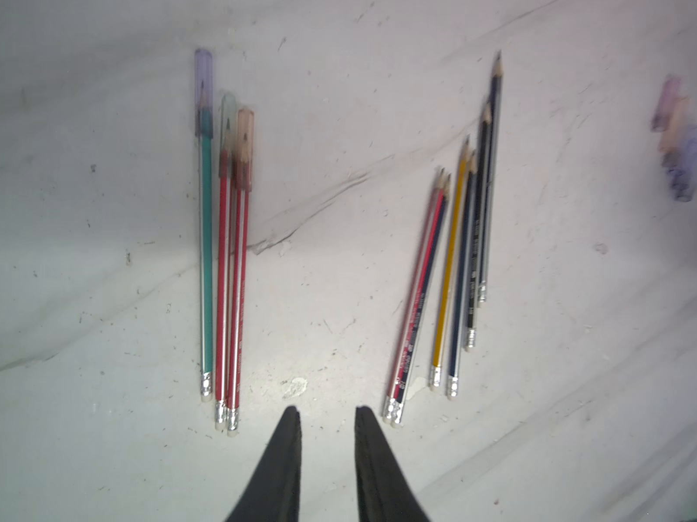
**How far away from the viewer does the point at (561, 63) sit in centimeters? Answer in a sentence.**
The camera's distance to the point at (561, 63) comes out to 25.4 centimeters.

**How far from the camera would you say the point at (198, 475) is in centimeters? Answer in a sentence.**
The distance between the lens and the point at (198, 475) is 19.6 centimeters.

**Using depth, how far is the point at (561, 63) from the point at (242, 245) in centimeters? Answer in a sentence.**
The point at (242, 245) lies at a distance from the point at (561, 63) of about 29.4 centimeters.

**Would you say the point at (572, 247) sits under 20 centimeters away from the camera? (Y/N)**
N

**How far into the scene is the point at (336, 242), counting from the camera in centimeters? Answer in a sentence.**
The point at (336, 242) sits 21.0 centimeters from the camera.

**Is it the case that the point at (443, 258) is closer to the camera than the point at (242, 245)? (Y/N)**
N

